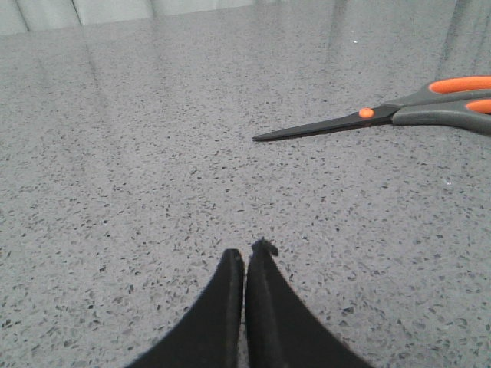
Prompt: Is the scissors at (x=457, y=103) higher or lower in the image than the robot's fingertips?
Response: higher

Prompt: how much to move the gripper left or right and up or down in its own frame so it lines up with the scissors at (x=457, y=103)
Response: 14.7cm to the right / 2.2cm up

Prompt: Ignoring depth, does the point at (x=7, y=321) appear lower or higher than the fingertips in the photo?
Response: lower

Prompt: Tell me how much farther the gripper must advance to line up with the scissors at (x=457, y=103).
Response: roughly 16.1cm

